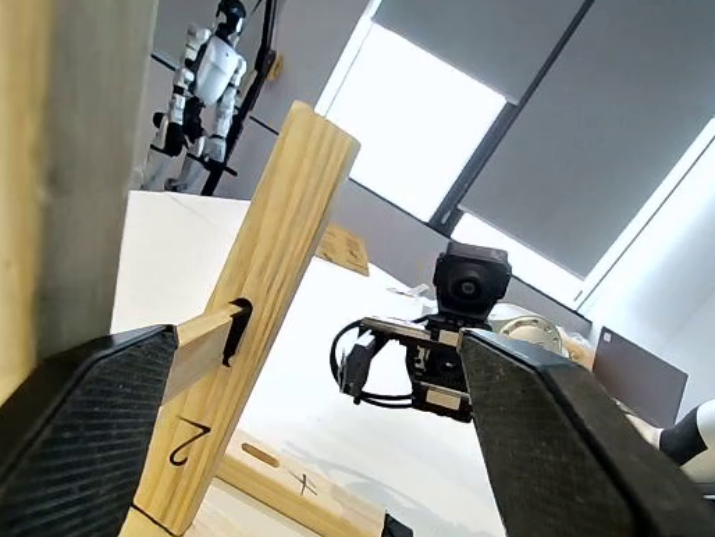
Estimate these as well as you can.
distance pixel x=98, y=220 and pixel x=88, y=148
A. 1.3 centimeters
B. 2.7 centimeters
A
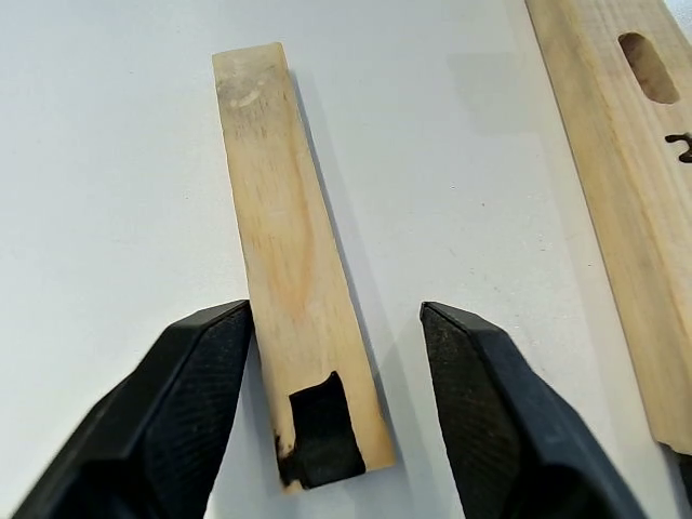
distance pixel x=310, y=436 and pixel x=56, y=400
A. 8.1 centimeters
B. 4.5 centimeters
A
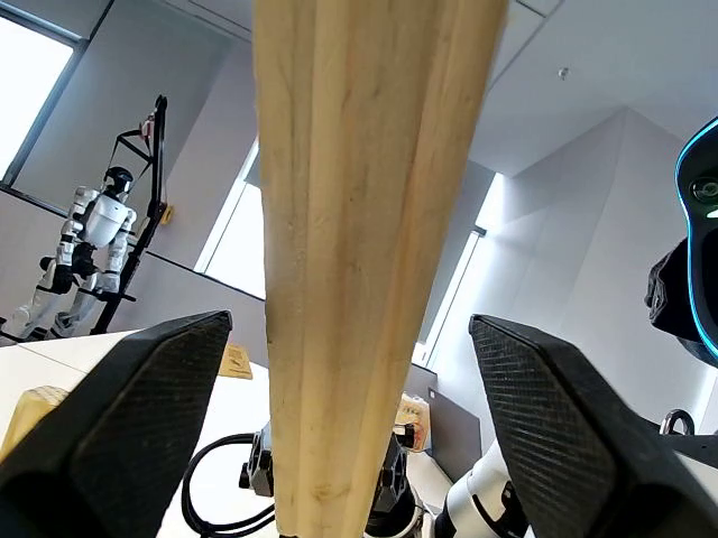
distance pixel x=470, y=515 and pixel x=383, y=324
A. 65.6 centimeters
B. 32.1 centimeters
B
